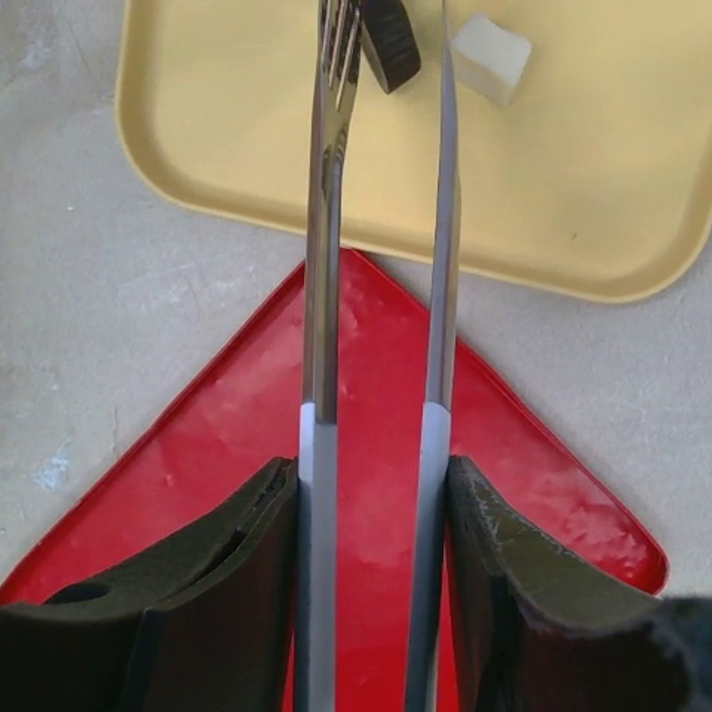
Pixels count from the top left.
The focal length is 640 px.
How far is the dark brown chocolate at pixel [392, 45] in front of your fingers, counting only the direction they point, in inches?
5.5 in

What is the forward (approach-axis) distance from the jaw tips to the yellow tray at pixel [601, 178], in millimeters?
129 mm

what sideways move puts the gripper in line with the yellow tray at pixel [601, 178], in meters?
right by 0.080 m

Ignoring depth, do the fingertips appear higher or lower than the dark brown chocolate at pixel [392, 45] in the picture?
lower

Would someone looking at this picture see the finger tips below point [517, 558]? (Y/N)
N

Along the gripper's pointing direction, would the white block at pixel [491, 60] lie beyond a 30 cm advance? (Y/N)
N

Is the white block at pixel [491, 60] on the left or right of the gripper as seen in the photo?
right

